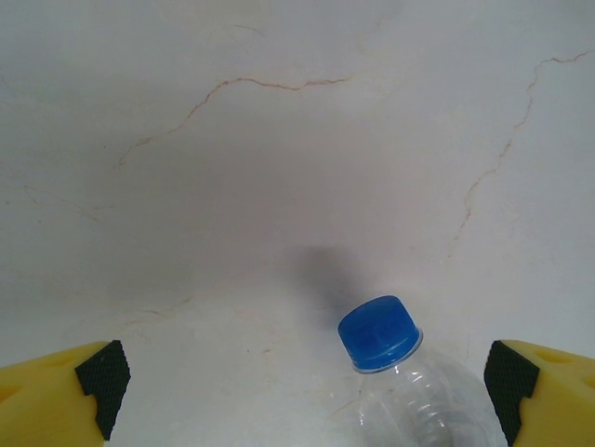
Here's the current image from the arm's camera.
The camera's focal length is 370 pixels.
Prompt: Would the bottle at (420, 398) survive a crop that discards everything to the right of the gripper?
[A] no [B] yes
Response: [A]

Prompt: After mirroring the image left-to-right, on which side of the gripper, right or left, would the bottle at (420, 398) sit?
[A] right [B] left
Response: [B]

